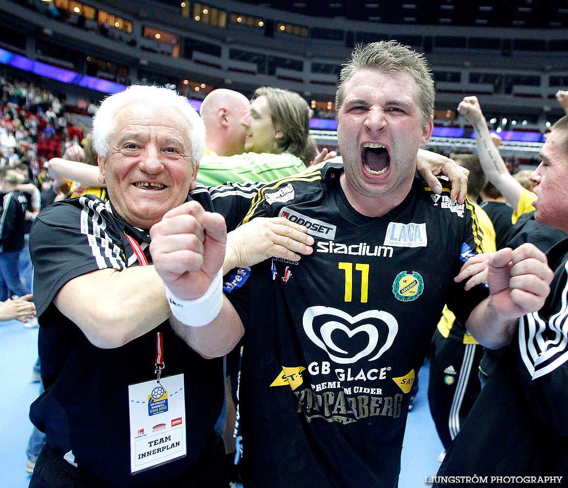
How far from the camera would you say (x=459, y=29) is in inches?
1364

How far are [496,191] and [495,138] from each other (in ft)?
2.56

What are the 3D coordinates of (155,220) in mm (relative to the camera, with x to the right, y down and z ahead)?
(-458, -83, 1484)

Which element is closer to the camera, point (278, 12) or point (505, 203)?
point (505, 203)

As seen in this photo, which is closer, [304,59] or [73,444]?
[73,444]

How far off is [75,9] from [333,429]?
98.9 ft

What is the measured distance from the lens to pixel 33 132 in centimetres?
1695

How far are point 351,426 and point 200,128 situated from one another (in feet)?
4.13

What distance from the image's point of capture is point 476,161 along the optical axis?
3508 millimetres

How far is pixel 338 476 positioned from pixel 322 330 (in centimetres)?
54

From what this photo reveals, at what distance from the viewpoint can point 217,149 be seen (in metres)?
3.04

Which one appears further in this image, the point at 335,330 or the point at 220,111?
the point at 220,111

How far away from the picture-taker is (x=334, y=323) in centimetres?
150

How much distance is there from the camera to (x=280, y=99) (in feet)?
9.09

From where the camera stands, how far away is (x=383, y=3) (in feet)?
112

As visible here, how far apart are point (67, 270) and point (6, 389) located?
146 inches

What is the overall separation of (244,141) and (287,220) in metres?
1.74

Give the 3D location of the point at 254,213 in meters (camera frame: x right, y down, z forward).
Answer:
(-0.11, -0.12, 1.57)

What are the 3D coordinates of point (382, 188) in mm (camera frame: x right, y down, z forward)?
(351, -197, 1481)

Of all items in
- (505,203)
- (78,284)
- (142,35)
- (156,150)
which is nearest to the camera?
(78,284)

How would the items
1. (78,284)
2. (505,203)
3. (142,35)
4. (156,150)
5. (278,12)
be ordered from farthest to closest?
(278,12)
(142,35)
(505,203)
(156,150)
(78,284)

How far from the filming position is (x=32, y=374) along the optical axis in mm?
4176

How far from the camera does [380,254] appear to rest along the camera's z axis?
1514 millimetres
